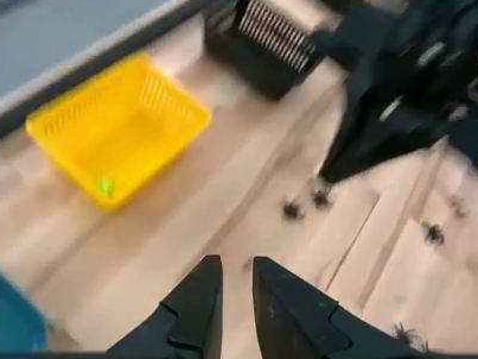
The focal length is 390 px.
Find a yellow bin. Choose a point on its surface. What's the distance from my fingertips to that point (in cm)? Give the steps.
Where the fingertips would meet: pixel (239, 272), depth ≈ 11.0 cm
Yellow bin: pixel (120, 125), depth ≈ 44.2 cm
Forward = object depth − fingertip depth = 44.2 − 11.0 = 33.2 cm
Right of the fingertips ≈ -10.6 cm
Down from the fingertips ≈ -11.1 cm
Distance = √(forward² + right² + down²) = √(33.2² + (-10.6)² + (-11.1)²) = 36.6 cm
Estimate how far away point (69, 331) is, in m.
0.33
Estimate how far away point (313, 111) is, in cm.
53.3
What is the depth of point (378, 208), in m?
0.48
